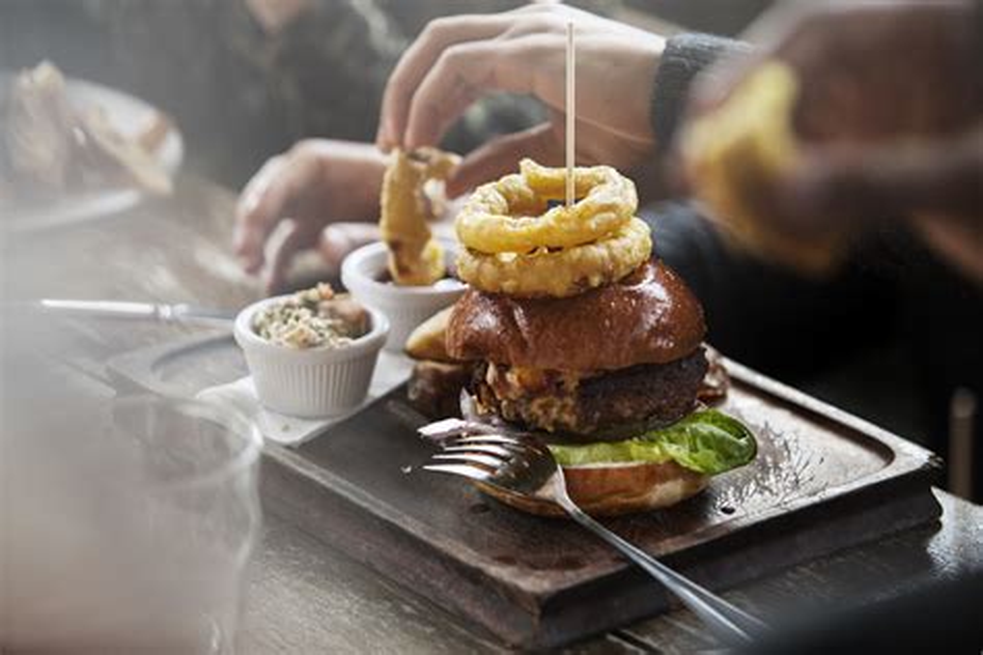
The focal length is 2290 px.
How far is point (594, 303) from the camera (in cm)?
100.2
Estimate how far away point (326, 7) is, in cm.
162.6
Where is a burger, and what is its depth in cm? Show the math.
Location: (590, 359)
Endpoints: (486, 210), (689, 496)
Span in pixels = sqrt((689 - 486)**2 + (496 - 210)**2) = 351 px
Real span ~ 15.5 cm
Distance from the camera = focal length * real span / span in pixels = 2290 * 15.5 / 351 = 101.1 cm
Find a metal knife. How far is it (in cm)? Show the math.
Location: (142, 311)
Endpoints: (36, 305), (235, 318)
Span in pixels = sqrt((235 - 36)**2 + (318 - 305)**2) = 199 px
Real span ~ 11.2 cm
Distance from the camera = focal length * real span / span in pixels = 2290 * 11.2 / 199 = 128.9 cm
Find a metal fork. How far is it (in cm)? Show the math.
Location: (548, 481)
Endpoints: (432, 423), (755, 635)
Span in pixels = sqrt((755 - 432)**2 + (635 - 423)**2) = 386 px
Real span ~ 16.9 cm
Distance from the camera = focal length * real span / span in pixels = 2290 * 16.9 / 386 = 100.3 cm
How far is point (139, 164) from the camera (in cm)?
143.7
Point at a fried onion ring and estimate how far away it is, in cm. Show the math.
Location: (558, 266)
Endpoints: (461, 278), (650, 251)
Span in pixels = sqrt((650 - 461)**2 + (278 - 251)**2) = 191 px
Real span ~ 8.3 cm
Distance from the camera = focal length * real span / span in pixels = 2290 * 8.3 / 191 = 99.5 cm
